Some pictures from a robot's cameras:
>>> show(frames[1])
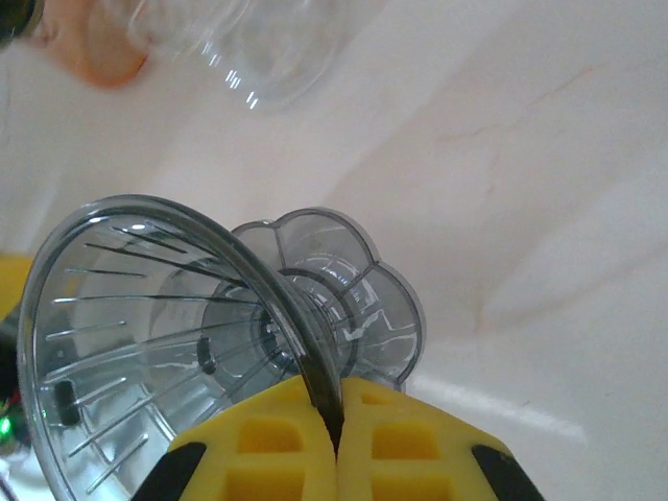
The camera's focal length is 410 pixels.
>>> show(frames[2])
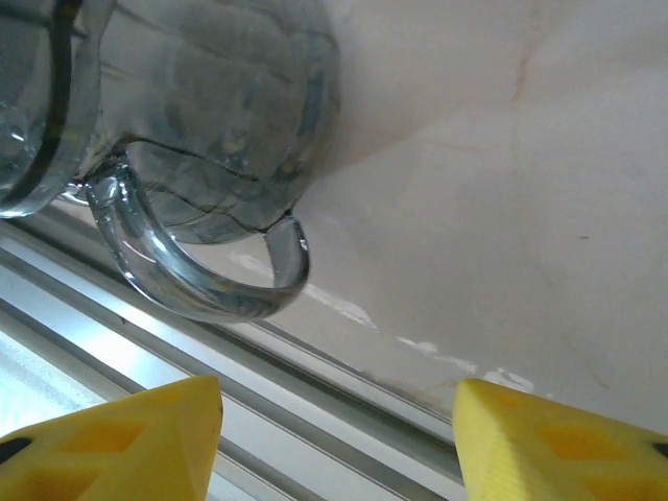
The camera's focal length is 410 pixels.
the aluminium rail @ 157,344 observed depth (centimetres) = 20.3
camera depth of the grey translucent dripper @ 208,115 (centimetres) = 10.3
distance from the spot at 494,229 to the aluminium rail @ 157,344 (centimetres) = 16.5
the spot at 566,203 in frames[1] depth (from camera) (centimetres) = 22.3
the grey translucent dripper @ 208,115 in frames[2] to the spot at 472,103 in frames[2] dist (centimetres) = 8.6
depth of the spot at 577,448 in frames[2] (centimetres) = 7.0
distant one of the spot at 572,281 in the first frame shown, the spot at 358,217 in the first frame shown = spot at 358,217 in the first frame shown
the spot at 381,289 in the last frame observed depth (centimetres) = 15.5
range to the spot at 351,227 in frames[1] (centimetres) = 27.2
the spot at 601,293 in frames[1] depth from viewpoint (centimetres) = 21.9
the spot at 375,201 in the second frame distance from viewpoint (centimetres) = 15.2
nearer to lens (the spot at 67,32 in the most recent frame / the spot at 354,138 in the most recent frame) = spot at 67,32 in the most recent frame
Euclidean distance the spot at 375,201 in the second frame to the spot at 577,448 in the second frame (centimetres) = 10.1
